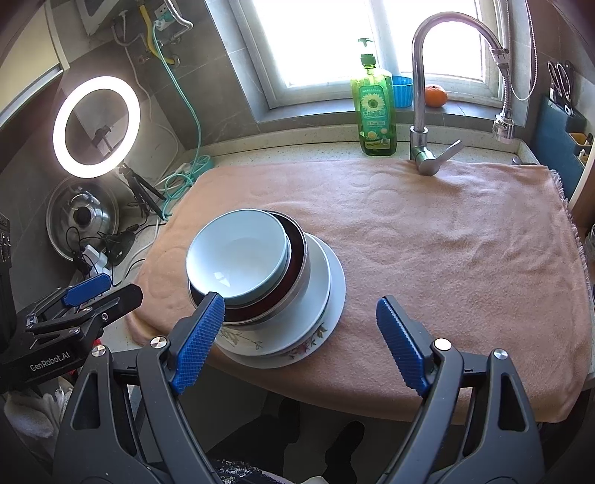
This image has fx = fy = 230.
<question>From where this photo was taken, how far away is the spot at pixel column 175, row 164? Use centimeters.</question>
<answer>74.9</answer>
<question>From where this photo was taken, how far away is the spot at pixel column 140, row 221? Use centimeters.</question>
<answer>64.0</answer>
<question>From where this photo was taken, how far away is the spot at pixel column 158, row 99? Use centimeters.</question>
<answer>60.3</answer>
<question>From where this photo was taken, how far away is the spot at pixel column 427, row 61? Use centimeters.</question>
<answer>46.0</answer>
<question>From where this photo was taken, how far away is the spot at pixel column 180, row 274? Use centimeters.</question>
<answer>39.6</answer>
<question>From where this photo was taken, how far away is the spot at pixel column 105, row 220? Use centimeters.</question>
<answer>60.4</answer>
